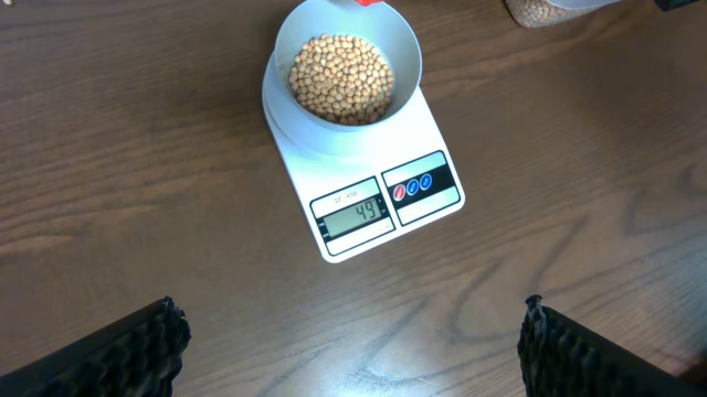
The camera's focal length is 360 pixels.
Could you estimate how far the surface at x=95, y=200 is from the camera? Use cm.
32.0cm
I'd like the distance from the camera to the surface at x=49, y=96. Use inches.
12.9in
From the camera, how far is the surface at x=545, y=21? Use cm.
39.7cm
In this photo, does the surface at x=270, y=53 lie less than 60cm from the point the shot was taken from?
yep
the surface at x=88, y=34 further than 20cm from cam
yep
